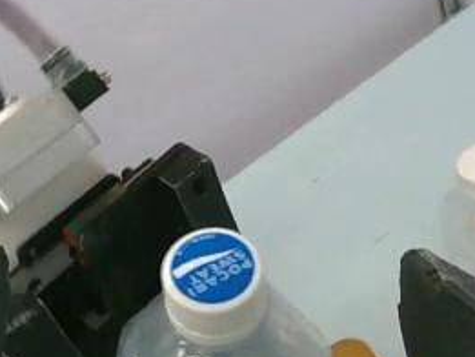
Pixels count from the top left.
Query: Find the true width of the blue label near (213,266). [centimetres] Format: JSON
Result: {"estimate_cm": 2.4}
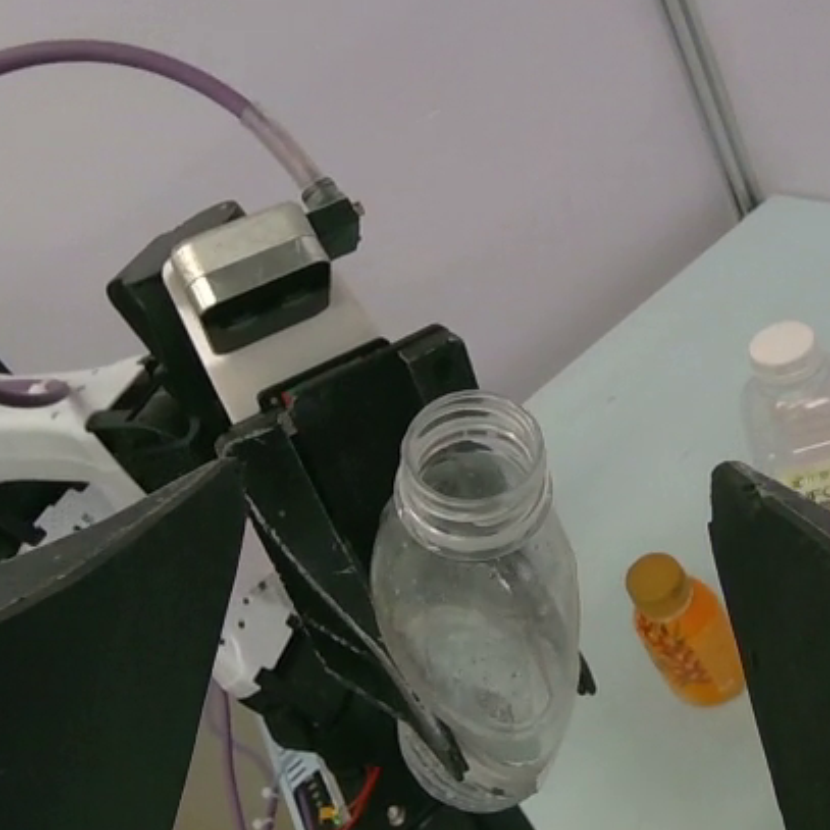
Query: Find the true width of the white cap near (784,349). [centimetres] Format: JSON
Result: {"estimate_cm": 3.6}
